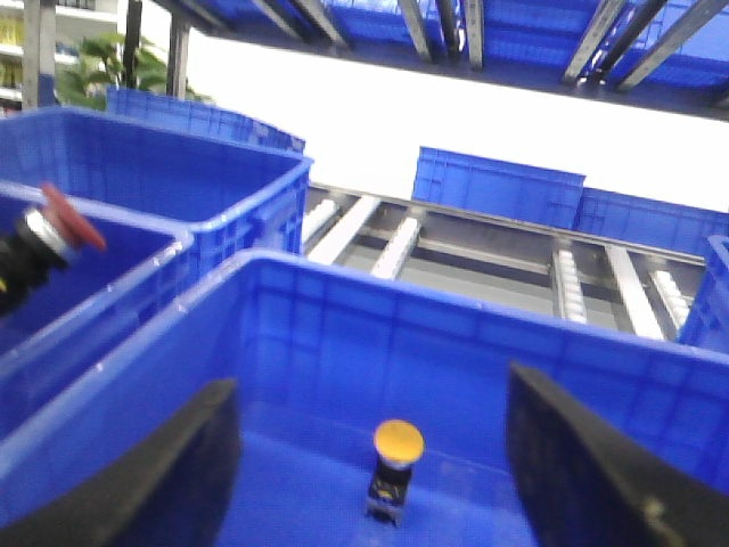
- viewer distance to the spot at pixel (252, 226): 24.4 inches.
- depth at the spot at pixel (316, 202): 46.2 inches.
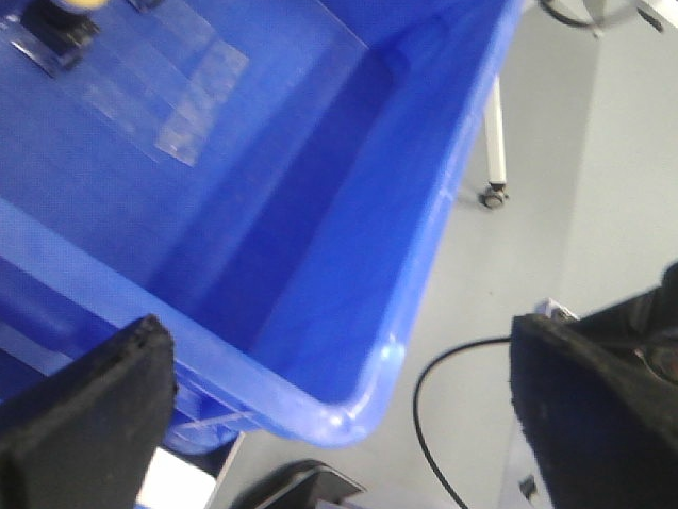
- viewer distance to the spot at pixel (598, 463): 3.2 inches.
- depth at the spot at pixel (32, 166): 12.6 inches.
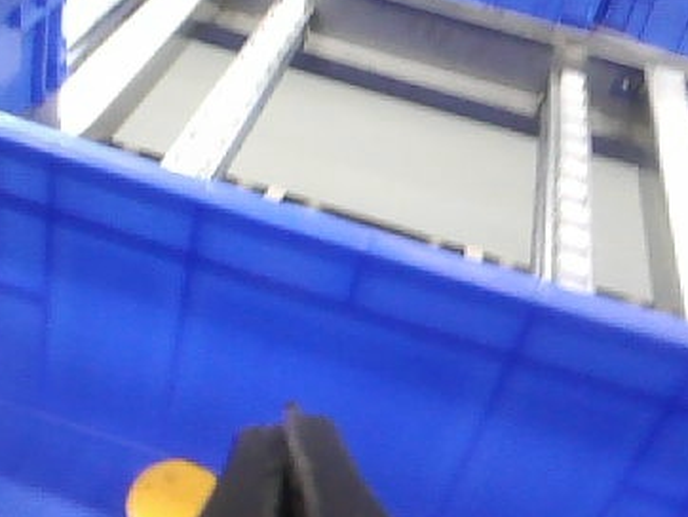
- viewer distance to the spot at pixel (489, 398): 15.8 inches.
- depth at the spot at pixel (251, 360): 16.3 inches.
